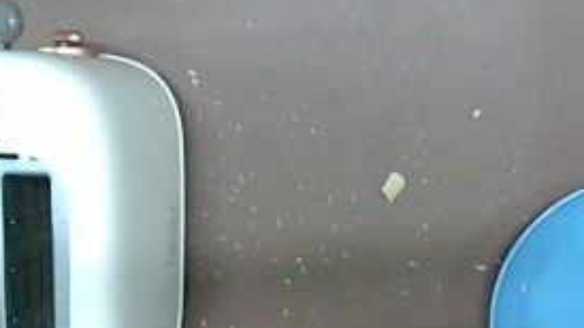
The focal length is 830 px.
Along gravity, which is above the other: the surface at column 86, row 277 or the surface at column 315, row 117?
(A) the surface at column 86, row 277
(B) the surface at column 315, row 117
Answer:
(A) the surface at column 86, row 277
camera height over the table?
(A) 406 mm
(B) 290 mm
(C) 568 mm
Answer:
(C) 568 mm
